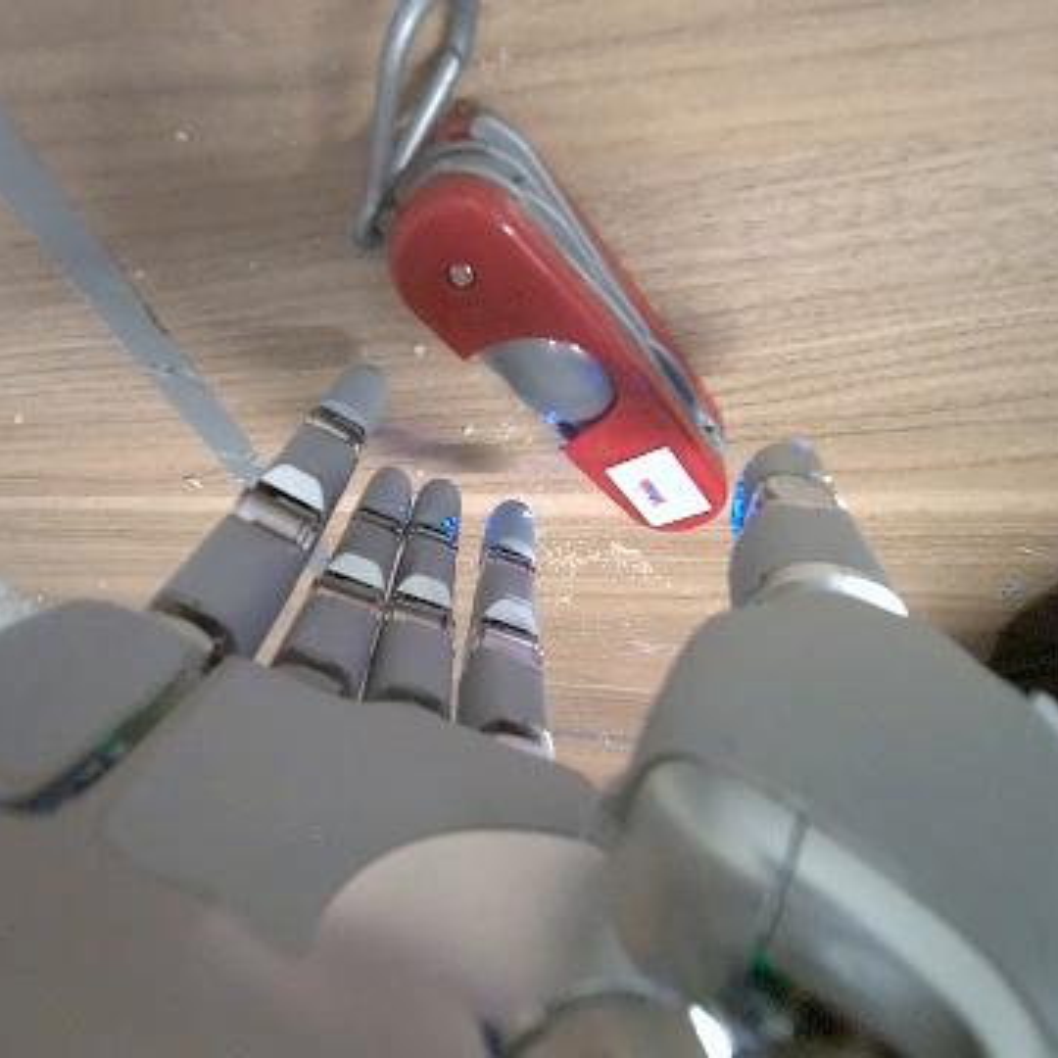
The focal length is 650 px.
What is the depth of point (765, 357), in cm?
16.7
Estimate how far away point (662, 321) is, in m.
0.160
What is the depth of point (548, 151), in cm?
13.3
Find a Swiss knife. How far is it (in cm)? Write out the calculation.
Pixel: (551, 336)
Edges: (382, 61), (658, 527)
Span in the image = √((658 − 382)² + (527 − 61)²) = 542 px
True span ≈ 12.0 cm
Distance from the camera = focal length × true span ÷ span in the image = 650 × 12.0 ÷ 542 = 14.4 cm
